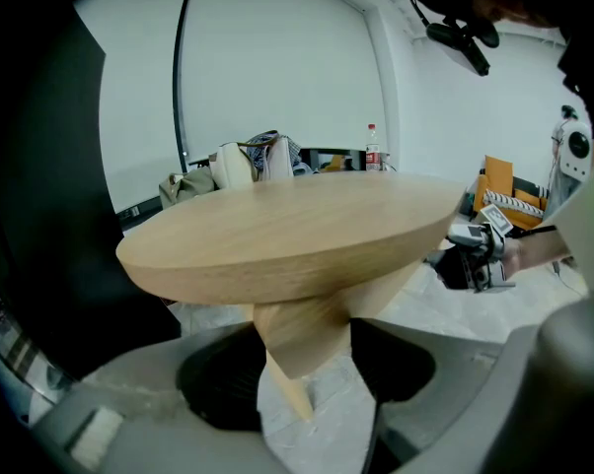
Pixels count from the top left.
Question: What is the depth value of the spot at pixel (248, 144) in mm? Leave out the unit.
Answer: 578

Question: Find the bottle. Give the pixel, then the depth in mm.
Answer: (372, 146), 573 mm

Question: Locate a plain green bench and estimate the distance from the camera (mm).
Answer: not in frame

Question: Camera-to-spot at pixel (420, 146) range in mm? Leave out the unit.
Answer: 1332

